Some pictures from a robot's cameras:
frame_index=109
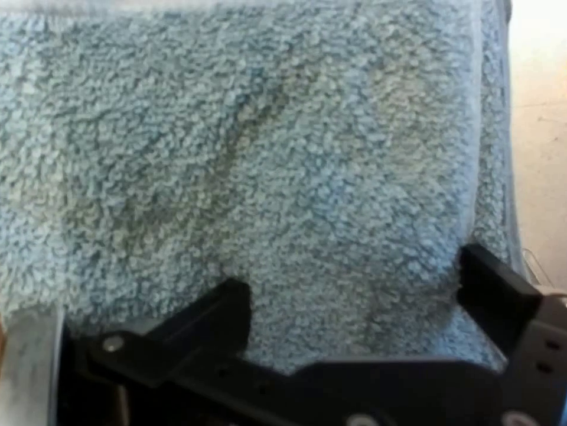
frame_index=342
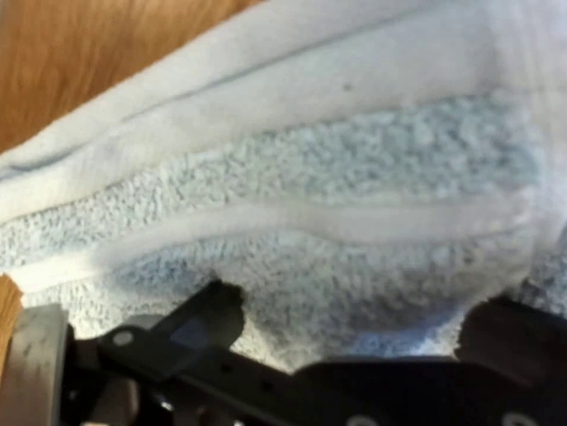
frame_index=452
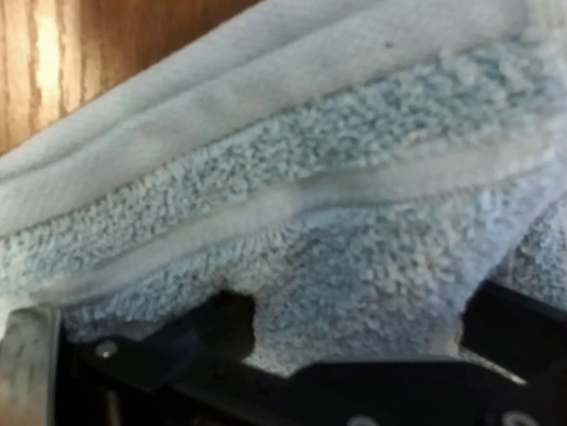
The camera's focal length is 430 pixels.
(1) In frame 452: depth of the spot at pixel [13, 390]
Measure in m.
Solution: 0.082
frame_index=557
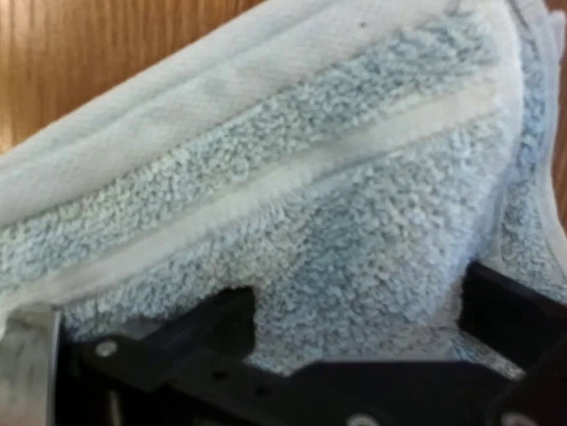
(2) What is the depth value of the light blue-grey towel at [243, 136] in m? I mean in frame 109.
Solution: 0.136
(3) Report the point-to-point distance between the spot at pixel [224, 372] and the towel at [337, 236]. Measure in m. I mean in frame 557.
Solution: 0.054
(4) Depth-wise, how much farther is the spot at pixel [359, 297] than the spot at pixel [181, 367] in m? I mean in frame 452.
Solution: 0.035
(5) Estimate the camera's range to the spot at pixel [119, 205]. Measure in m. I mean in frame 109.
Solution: 0.126
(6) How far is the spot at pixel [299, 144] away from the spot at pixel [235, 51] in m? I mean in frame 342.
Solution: 0.026
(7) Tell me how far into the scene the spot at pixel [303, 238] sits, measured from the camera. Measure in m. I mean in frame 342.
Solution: 0.116
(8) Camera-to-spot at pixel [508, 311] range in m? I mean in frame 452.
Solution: 0.114
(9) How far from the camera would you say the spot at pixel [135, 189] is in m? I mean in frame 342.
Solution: 0.117
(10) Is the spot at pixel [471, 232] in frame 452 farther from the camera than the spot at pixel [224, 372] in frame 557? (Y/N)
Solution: Y
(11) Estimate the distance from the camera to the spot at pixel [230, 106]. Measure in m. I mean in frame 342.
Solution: 0.104
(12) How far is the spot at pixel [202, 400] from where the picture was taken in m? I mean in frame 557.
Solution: 0.075
